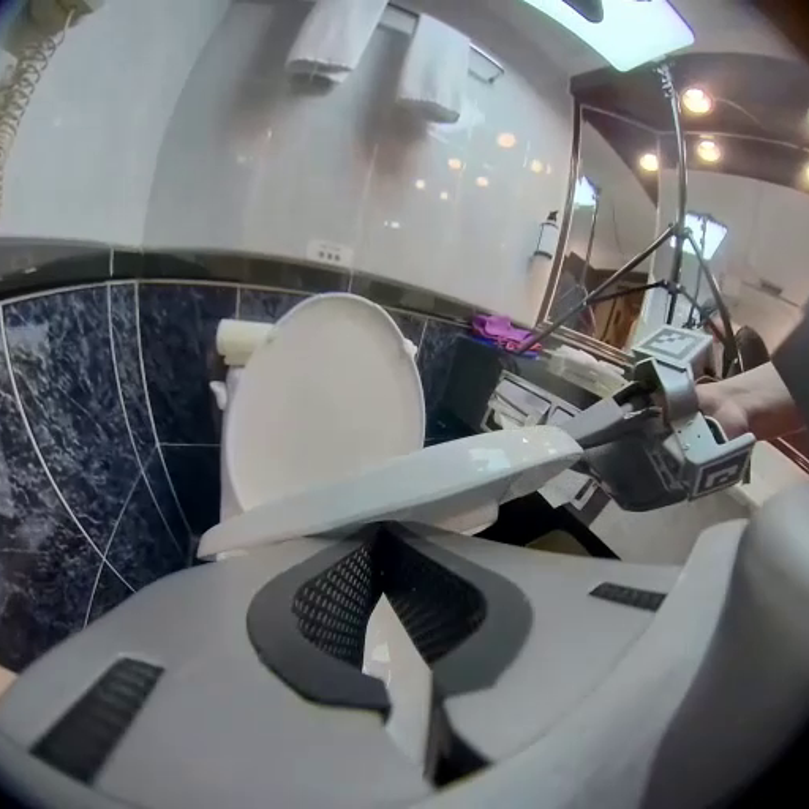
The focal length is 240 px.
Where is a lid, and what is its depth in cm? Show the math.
Location: (329, 397)
Edges: (227, 421), (413, 359)
Size in the image = √((413 - 227)² + (421 - 359)²) = 196 px
Physical size ≈ 32.1 cm
Depth = focal length · physical size / size in the image = 240 · 32.1 / 196 = 39.3 cm
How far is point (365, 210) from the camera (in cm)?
44.3
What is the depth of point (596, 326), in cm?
68.4
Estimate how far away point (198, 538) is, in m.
0.674
